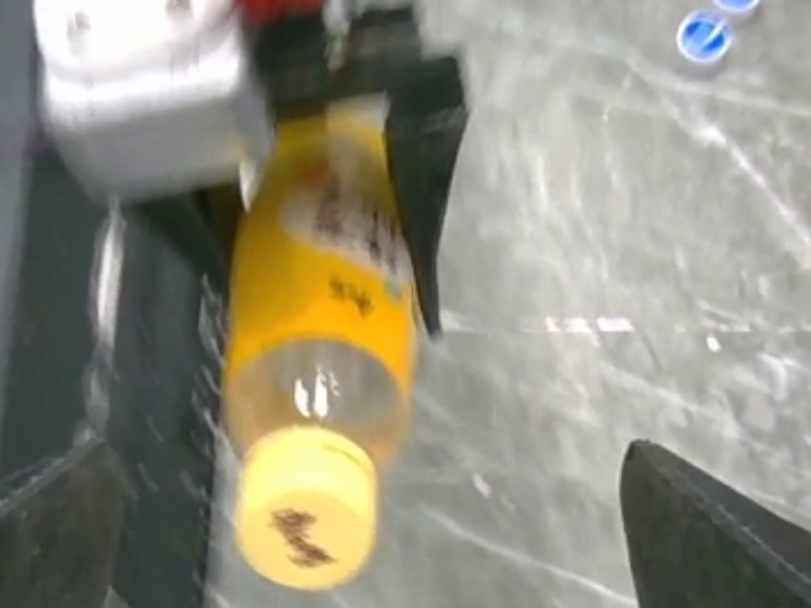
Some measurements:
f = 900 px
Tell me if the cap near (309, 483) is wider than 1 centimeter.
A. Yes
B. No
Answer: A. Yes
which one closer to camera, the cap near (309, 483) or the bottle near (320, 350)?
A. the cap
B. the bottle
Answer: A. the cap
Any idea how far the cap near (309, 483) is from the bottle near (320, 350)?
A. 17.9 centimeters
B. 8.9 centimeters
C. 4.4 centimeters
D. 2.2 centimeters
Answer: C. 4.4 centimeters
